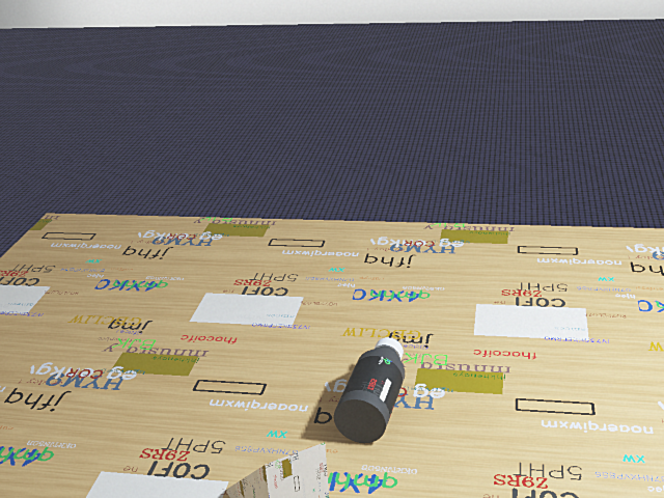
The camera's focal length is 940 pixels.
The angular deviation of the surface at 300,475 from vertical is 0 degrees.
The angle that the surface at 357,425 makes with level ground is 90 degrees.
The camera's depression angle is 27 degrees.
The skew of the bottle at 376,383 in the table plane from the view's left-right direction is 74 degrees.
